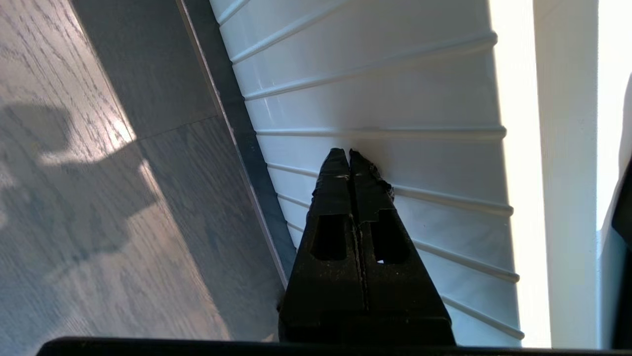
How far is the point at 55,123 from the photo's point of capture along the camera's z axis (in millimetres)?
349

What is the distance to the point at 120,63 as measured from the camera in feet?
1.230

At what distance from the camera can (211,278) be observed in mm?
466

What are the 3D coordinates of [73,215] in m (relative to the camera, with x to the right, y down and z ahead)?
(-0.286, 0.042, 0.368)

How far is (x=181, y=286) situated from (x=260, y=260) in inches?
4.73

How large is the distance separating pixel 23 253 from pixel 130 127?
180 mm

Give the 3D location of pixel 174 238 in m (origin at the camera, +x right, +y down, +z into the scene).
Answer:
(-0.195, 0.081, 0.432)

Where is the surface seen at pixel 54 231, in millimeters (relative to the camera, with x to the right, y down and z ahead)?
(-303, 60, 361)

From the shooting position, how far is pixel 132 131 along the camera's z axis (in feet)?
1.280

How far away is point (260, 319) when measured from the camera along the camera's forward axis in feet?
1.704

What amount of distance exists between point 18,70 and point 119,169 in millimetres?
138

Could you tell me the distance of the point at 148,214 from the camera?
411 millimetres

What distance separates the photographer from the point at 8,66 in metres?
0.324

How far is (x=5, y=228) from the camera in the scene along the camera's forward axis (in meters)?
0.338

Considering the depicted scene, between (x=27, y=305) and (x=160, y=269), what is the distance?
0.138 m

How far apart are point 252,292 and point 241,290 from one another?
0.019 meters

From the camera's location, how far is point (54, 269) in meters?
0.365

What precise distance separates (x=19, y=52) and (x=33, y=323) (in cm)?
30.1
